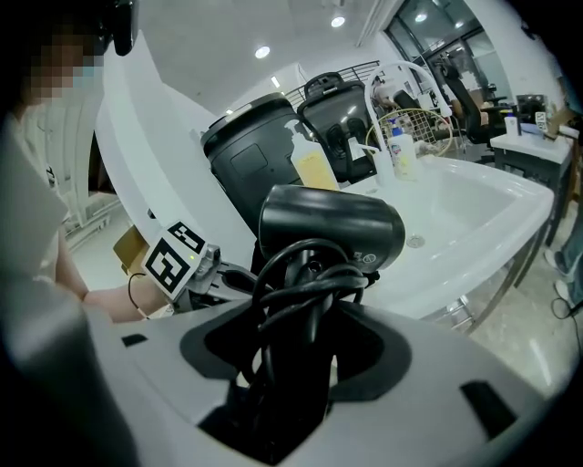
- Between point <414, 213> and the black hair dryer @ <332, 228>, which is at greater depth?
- Point <414, 213>
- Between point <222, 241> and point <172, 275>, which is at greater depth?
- Point <222, 241>
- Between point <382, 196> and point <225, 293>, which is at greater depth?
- Point <382, 196>
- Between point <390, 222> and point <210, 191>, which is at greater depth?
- Point <210, 191>
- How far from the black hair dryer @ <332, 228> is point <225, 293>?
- 6.4 in
